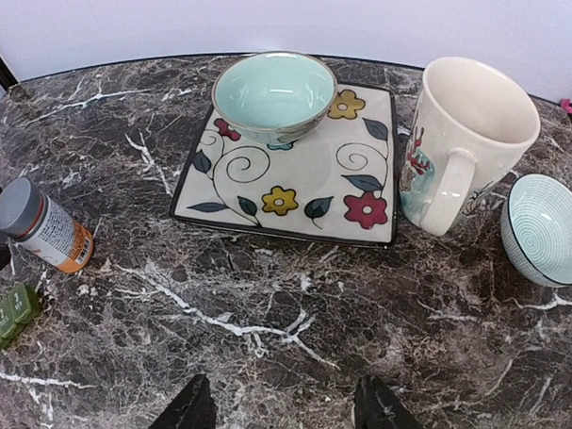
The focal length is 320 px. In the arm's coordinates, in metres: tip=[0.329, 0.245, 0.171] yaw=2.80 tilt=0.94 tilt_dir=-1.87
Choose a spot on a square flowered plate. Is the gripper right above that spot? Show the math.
Square flowered plate: pixel (324, 186)
Where the gripper would land: (298, 387)
Gap right in the image ≈ 0.027 m
Gap up in the image ≈ 0.180 m
Image right, in the arm's axes = (cos(yaw), sin(yaw)) = (cos(2.80), sin(2.80)) = (-0.942, 0.335)
Image up, in the arm's axes = (-sin(yaw), cos(yaw)) = (-0.335, -0.942)
Move = gap right · image right + gap up · image up = 0.027 · (-0.942, 0.335) + 0.180 · (-0.335, -0.942) = (-0.086, -0.161) m
New position = tip + move = (0.329, 0.245) + (-0.086, -0.161) = (0.243, 0.084) m
Distance to move = √((-0.086)² + (-0.161)²) = 0.183 m
Lined up (within 0.02 m)? 0.183 ≥ 0.02, so no
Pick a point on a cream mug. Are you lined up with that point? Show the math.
Cream mug: pixel (477, 123)
Where the gripper would land: (298, 387)
Gap right in the image ≈ 0.159 m
Gap up in the image ≈ 0.189 m
Image right, in the arm's axes = (cos(yaw), sin(yaw)) = (cos(2.80), sin(2.80)) = (-0.942, 0.335)
Image up, in the arm's axes = (-sin(yaw), cos(yaw)) = (-0.335, -0.942)
Move = gap right · image right + gap up · image up = 0.159 · (-0.942, 0.335) + 0.189 · (-0.335, -0.942) = (-0.213, -0.125) m
New position = tip + move = (0.329, 0.245) + (-0.213, -0.125) = (0.116, 0.120) m
Distance to move = √((-0.213)² + (-0.125)²) = 0.247 m
Lined up (within 0.02 m)? 0.247 ≥ 0.02, so no
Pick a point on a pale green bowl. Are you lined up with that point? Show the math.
Pale green bowl: pixel (548, 238)
Where the gripper would land: (298, 387)
Gap right in the image ≈ 0.260 m
Gap up in the image ≈ 0.111 m
Image right, in the arm's axes = (cos(yaw), sin(yaw)) = (cos(2.80), sin(2.80)) = (-0.942, 0.335)
Image up, in the arm's axes = (-sin(yaw), cos(yaw)) = (-0.335, -0.942)
Move = gap right · image right + gap up · image up = 0.260 · (-0.942, 0.335) + 0.111 · (-0.335, -0.942) = (-0.282, -0.017) m
New position = tip + move = (0.329, 0.245) + (-0.282, -0.017) = (0.047, 0.228) m
Distance to move = √((-0.282)² + (-0.017)²) = 0.283 m
Lined up (within 0.02 m)? 0.283 ≥ 0.02, so no
